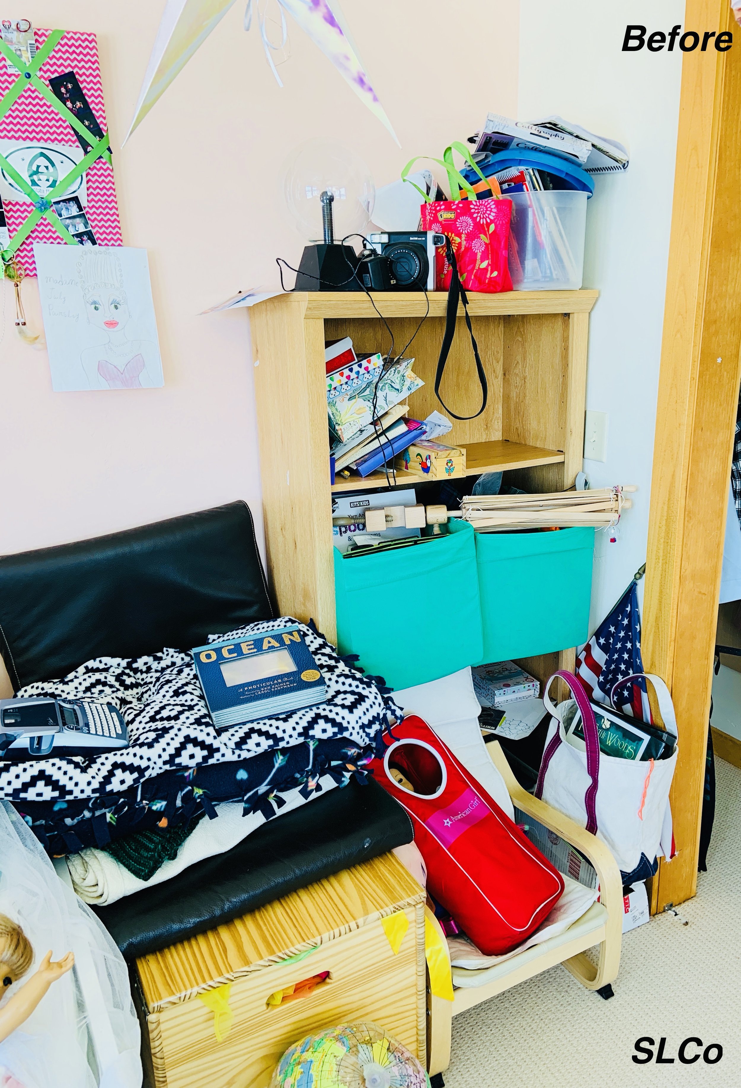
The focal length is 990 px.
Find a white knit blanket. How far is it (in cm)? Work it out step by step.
Position in the image: (196, 846)
Endpoints: (74, 888), (335, 786)
Apparent size = √((335 - 74)² + (888 - 786)²) = 280 px
Physical size ≈ 45.6 cm
Depth = focal length · physical size / apparent size = 990 · 45.6 / 280 = 161.2 cm
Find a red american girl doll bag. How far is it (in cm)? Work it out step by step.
Position in the image: (467, 843)
Endpoints: (395, 726), (528, 935)
Apparent size = √((528 - 395)² + (935 - 726)²) = 248 px
Physical size ≈ 47.5 cm
Depth = focal length · physical size / apparent size = 990 · 47.5 / 248 = 189.6 cm
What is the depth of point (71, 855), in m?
1.614
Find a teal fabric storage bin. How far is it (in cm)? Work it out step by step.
Position in the image: (413, 608)
Endpoints: (341, 652), (476, 565)
Apparent size = √((476 - 341)² + (652 - 565)²) = 161 px
Physical size ≈ 32.9 cm
Depth = focal length · physical size / apparent size = 990 · 32.9 / 161 = 202.3 cm
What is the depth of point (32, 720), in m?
1.629
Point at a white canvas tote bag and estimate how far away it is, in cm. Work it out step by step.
Position in the image: (609, 782)
Endpoints: (551, 678), (653, 861)
Apparent size = √((653 - 551)² + (861 - 678)²) = 210 px
Physical size ≈ 42.3 cm
Depth = focal length · physical size / apparent size = 990 · 42.3 / 210 = 199.4 cm
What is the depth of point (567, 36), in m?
2.146
